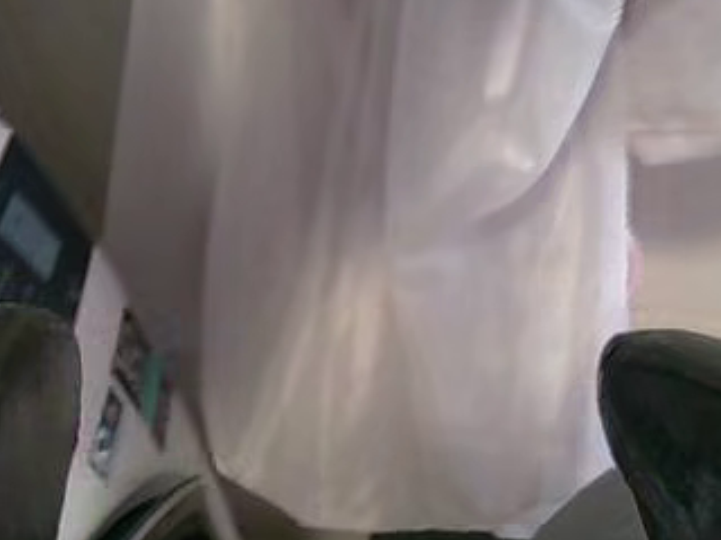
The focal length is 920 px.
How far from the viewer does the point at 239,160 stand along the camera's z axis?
16.93 inches

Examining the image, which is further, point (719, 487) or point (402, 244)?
point (402, 244)

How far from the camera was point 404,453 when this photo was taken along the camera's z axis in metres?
0.55

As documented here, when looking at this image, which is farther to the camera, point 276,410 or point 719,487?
point 276,410

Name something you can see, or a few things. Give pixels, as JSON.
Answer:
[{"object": "pale curtain", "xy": [433, 115]}]

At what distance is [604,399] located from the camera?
0.343 feet

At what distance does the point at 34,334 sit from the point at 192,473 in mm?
476

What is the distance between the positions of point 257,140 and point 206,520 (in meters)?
0.25

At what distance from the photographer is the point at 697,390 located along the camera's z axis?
0.280 feet

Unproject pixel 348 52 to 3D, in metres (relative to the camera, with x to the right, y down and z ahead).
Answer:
(-0.006, -0.089, 0.377)

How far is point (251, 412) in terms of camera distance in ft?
1.85

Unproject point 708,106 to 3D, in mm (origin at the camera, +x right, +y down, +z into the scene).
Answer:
(124, -59, 343)

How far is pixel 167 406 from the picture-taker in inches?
20.73

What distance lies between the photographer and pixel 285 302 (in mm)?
489

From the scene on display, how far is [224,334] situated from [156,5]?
200 mm

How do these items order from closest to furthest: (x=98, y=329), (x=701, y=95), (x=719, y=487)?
(x=719, y=487) < (x=701, y=95) < (x=98, y=329)

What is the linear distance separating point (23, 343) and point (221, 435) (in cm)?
52.3

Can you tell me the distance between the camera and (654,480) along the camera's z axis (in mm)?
94
